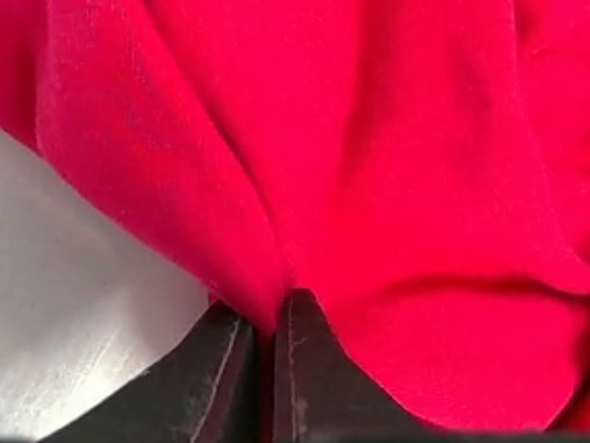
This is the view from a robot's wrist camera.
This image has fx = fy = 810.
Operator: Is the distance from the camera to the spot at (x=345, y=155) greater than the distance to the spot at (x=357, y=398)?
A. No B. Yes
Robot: B. Yes
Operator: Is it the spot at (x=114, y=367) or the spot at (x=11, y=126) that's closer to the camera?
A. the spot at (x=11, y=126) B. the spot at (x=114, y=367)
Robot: A. the spot at (x=11, y=126)
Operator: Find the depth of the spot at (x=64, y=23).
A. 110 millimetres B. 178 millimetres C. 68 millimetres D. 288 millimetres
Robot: A. 110 millimetres
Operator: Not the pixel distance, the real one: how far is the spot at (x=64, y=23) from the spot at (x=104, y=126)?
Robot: 15 millimetres.
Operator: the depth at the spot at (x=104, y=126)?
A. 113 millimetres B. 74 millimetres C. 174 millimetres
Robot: A. 113 millimetres
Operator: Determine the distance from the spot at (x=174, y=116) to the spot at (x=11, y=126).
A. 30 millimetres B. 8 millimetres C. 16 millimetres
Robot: A. 30 millimetres
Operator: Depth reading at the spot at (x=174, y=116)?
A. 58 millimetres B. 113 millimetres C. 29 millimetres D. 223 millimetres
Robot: B. 113 millimetres
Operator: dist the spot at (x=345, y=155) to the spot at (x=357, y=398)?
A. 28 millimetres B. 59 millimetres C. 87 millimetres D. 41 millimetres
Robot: B. 59 millimetres
